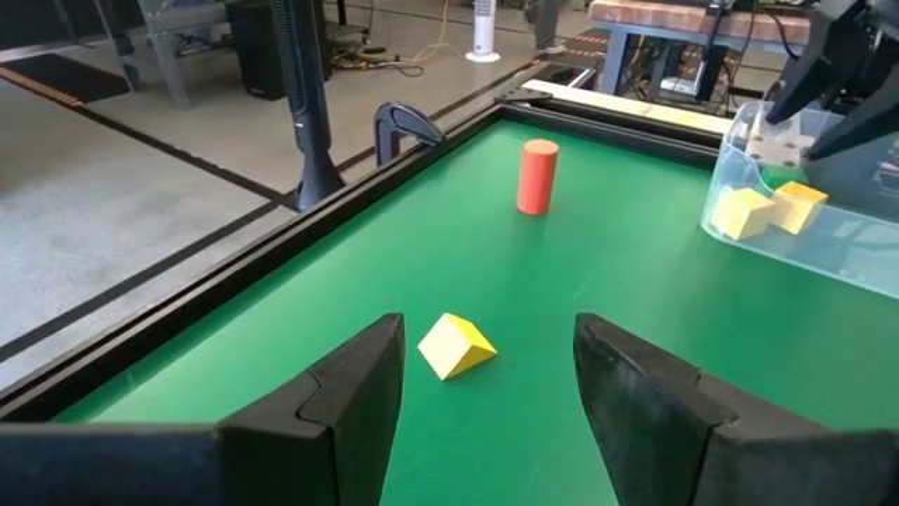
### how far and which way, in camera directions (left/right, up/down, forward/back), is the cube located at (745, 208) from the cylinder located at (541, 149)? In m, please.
0.155 to the right; 0.052 down; 0.026 back

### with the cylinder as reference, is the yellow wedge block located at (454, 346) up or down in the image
down

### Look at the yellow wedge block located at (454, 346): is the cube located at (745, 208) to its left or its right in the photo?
right

